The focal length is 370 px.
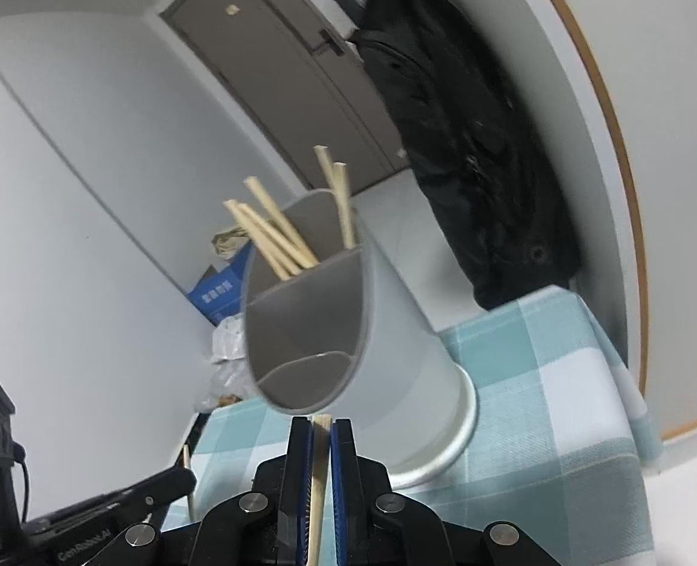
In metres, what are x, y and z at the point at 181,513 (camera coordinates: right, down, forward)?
(-0.181, 0.246, 0.312)

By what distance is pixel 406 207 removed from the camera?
1.823m

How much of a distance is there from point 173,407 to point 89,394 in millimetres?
326

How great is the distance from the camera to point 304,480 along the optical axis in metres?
0.082

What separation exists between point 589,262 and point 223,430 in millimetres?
473

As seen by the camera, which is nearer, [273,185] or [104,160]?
[104,160]

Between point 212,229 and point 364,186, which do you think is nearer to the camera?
point 212,229

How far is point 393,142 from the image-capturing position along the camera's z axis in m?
2.301

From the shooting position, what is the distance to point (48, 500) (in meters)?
0.641

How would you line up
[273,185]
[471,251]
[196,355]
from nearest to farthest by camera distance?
[471,251] < [196,355] < [273,185]

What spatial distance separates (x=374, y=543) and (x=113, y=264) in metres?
1.408

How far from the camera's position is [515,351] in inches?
10.22

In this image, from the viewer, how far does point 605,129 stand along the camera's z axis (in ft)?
0.567

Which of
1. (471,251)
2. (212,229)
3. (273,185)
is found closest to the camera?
(471,251)

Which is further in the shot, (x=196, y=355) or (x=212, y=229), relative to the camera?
(x=212, y=229)

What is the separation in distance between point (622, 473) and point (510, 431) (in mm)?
83

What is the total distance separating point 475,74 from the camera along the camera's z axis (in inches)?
11.84

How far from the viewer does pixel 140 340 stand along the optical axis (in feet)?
3.778

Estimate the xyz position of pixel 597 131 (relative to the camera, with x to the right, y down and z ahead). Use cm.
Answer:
(15.3, -9.9, 17.5)

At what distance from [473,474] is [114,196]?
157.1cm

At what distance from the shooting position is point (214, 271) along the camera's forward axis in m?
1.600

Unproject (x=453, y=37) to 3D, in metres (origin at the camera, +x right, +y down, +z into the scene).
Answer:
(0.105, -0.243, 0.291)

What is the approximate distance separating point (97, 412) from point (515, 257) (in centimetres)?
118.7
